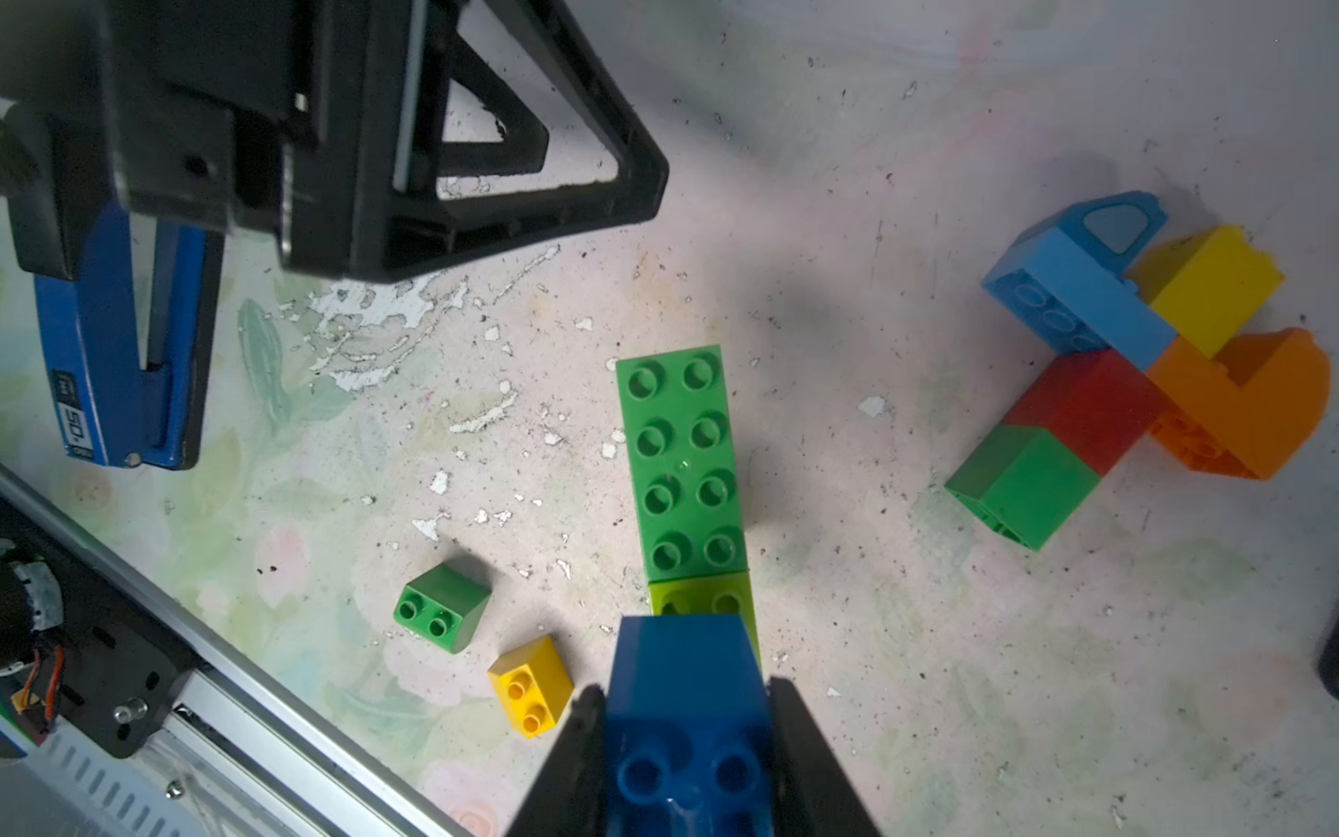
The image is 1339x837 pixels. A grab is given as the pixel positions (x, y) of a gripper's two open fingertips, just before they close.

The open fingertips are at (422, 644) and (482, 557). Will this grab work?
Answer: Yes

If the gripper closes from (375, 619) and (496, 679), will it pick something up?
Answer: No

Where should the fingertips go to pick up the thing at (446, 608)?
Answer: [[412, 555], [484, 661]]

